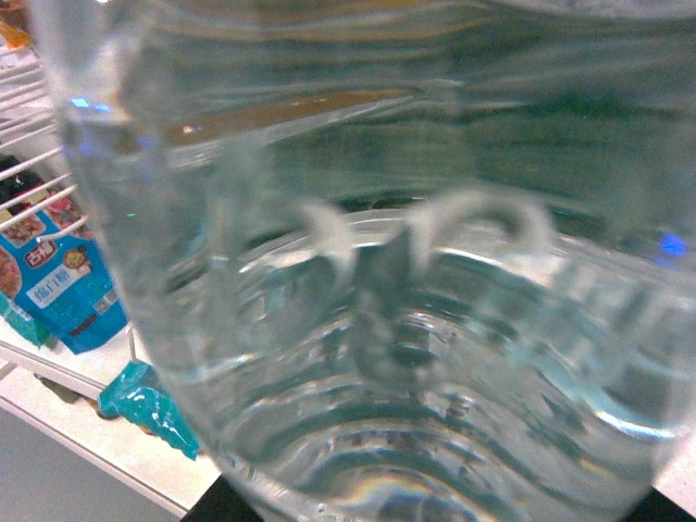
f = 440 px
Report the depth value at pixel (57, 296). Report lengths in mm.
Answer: Roughly 498 millimeters
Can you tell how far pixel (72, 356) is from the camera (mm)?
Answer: Roughly 576 millimeters
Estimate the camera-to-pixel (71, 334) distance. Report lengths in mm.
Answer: Roughly 554 millimeters
